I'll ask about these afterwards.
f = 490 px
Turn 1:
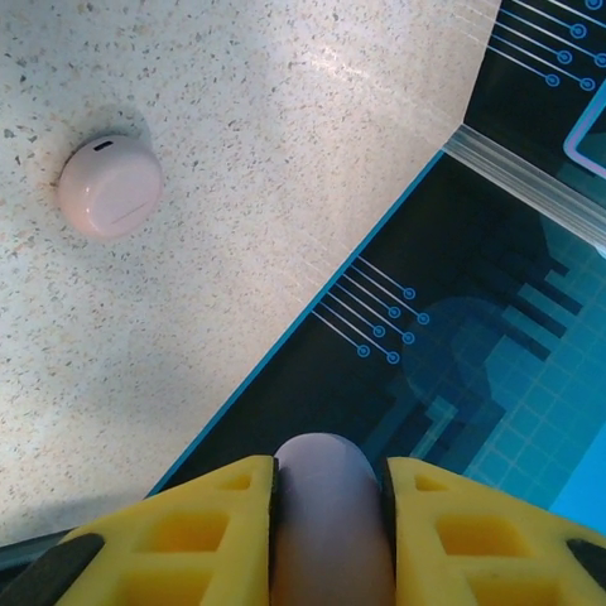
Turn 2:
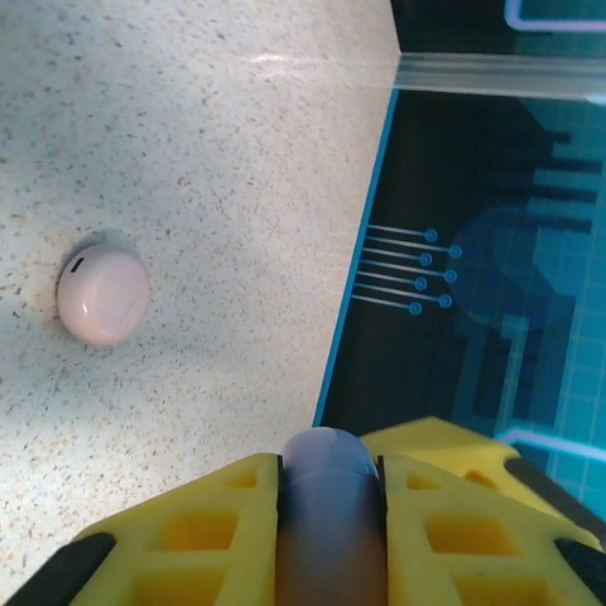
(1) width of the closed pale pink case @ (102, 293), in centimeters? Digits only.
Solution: 4.4
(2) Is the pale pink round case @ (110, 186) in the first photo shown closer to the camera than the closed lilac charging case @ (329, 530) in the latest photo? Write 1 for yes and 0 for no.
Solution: 0
